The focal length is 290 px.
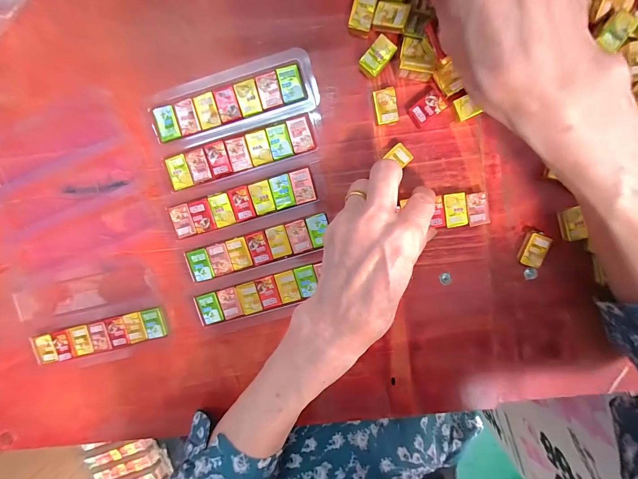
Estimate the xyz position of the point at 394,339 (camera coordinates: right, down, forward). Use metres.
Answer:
(0.065, 0.085, 0.246)

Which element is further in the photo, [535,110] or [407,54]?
[407,54]

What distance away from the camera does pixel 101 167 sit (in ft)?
0.798

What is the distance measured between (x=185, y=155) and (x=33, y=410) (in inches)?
11.21

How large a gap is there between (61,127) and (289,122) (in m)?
0.198

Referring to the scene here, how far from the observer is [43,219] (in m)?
0.249

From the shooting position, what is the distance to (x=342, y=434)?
262 millimetres

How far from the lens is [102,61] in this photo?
9.29 inches

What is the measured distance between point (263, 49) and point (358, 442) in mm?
341

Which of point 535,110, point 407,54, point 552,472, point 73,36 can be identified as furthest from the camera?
point 552,472

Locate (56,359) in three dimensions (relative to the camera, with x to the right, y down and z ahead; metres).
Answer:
(-0.229, 0.104, 0.251)

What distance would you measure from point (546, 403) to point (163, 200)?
623 millimetres

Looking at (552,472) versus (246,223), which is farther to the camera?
(552,472)

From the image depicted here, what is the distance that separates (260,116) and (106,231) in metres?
0.165

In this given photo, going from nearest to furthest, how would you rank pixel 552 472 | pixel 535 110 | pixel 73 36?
pixel 535 110 < pixel 73 36 < pixel 552 472

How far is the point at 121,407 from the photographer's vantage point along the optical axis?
0.861 ft

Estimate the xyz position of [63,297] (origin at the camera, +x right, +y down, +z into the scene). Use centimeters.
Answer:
(-22.8, 5.2, 25.8)

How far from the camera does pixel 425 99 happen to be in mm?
217

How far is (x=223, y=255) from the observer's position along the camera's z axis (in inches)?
9.30

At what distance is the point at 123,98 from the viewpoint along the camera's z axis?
0.234 metres

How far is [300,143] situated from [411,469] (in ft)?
0.985

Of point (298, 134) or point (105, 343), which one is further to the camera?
point (105, 343)

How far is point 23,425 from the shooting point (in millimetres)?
273
